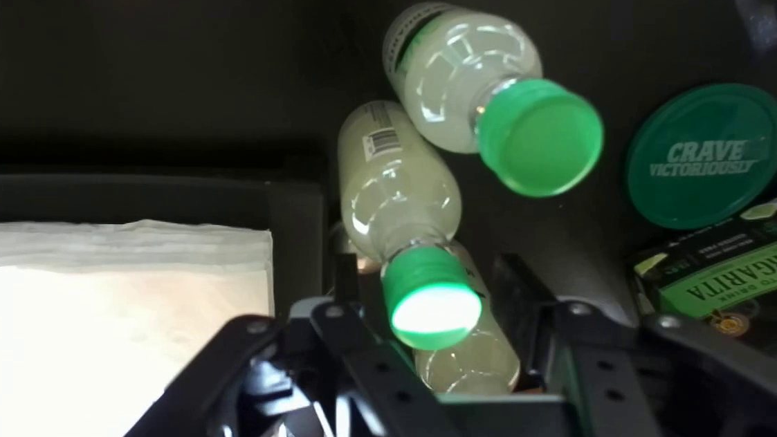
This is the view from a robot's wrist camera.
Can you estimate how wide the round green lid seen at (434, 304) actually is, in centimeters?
2.4 cm, roughly.
